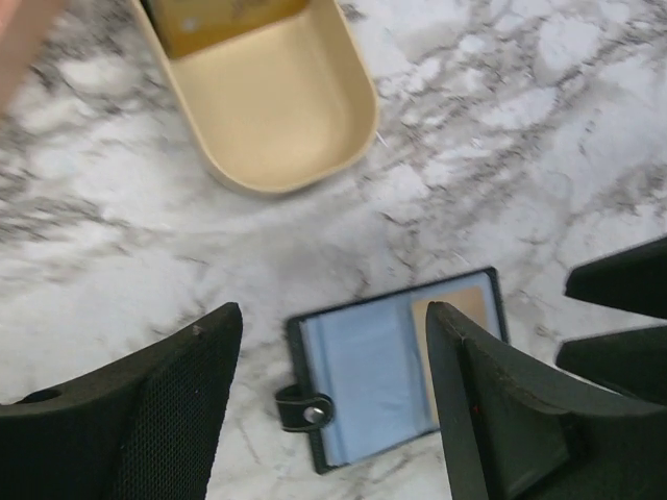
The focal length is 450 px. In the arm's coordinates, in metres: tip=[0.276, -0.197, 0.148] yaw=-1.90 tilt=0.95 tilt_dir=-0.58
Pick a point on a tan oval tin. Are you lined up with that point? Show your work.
Tan oval tin: at (274, 104)
Spot straight below the gripper: (269, 292)
Gap right in the image ~ 0.001 m
Gap up in the image ~ 0.114 m
Image right, in the arm's axes = (cos(yaw), sin(yaw)) = (cos(-1.90), sin(-1.90)) = (-0.323, -0.946)
Image up, in the arm's axes = (-sin(yaw), cos(yaw)) = (0.946, -0.323)
Move = gap right * image right + gap up * image up = 0.001 * (-0.323, -0.946) + 0.114 * (0.946, -0.323) = (0.108, -0.038) m
Goal = tip + move = (0.276, -0.197) + (0.108, -0.038) = (0.384, -0.235) m
Distance to move = sqrt(0.108**2 + (-0.038)**2) = 0.114 m
Lined up (within 0.02 m)? 0.114 >= 0.02, so no
